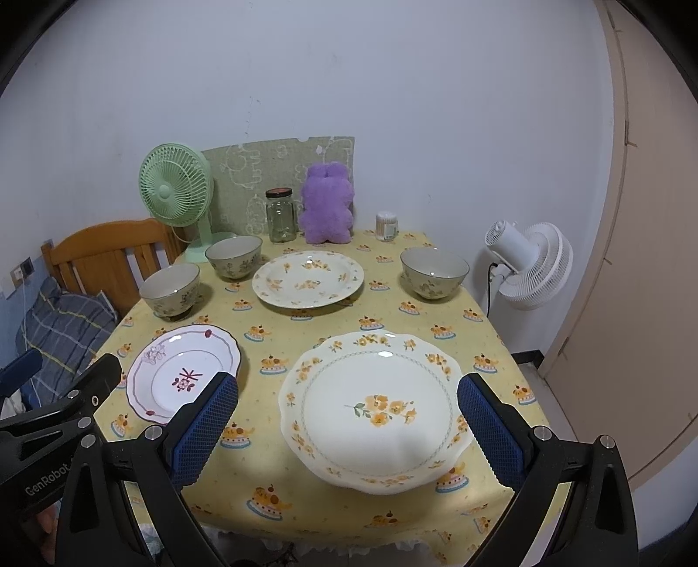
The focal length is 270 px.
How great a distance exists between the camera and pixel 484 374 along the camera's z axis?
1.071ft

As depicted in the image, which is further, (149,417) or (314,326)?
(314,326)

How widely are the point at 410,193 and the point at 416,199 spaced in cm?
2.7

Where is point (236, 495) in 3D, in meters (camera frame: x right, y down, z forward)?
(-0.108, 0.193, 0.195)

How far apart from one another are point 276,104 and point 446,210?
0.589 m

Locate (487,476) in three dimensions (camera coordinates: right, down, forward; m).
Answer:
(0.146, 0.184, 0.208)

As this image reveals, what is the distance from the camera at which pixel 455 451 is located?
213mm

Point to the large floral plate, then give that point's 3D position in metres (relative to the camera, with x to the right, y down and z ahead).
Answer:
(375,410), at (0.032, 0.126, 0.286)

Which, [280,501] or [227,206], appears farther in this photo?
[227,206]

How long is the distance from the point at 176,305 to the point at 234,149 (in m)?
0.499

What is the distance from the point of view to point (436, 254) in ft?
1.642

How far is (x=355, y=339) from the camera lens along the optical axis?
349 mm

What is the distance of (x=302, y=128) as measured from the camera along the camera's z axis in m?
0.616

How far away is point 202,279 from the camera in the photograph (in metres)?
0.542

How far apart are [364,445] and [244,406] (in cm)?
14.8

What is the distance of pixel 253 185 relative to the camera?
0.694 meters

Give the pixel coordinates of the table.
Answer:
[349,322]

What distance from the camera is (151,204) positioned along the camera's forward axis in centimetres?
49.3

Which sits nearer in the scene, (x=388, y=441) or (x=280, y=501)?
(x=280, y=501)
